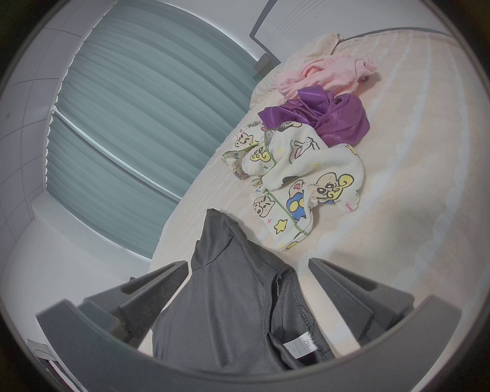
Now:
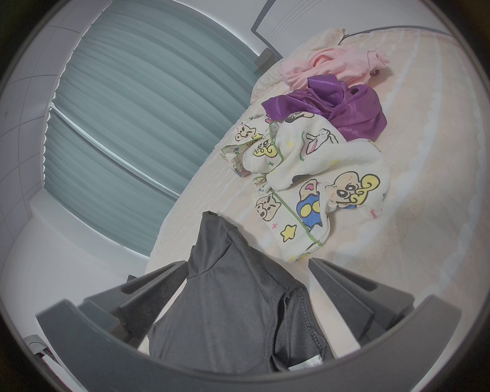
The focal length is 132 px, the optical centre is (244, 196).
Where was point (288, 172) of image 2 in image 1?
[279, 174]
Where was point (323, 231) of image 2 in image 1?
[307, 222]
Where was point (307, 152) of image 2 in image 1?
[295, 157]
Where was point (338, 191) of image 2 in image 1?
[318, 189]
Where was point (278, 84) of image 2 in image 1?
[275, 90]
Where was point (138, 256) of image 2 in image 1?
[140, 258]
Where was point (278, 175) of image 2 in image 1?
[272, 177]
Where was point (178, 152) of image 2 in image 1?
[180, 156]
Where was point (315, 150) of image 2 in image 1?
[300, 155]
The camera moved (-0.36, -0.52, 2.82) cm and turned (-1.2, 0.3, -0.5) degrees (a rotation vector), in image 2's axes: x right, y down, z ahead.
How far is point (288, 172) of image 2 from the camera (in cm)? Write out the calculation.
Match in image 1: (279, 174)
Lens distortion: small
Corrected for the turn = (279, 174) rotated by (1.2, -0.3, 0.5) degrees = (279, 171)
Shift in x = 279 − 288 = -9 px, too small to triangulate
Depth by eye ≈ 14.9 cm
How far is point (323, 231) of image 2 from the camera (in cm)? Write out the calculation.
Match in image 1: (307, 222)
Lens distortion: too large to triangulate
Depth by eye ≈ 10.4 cm
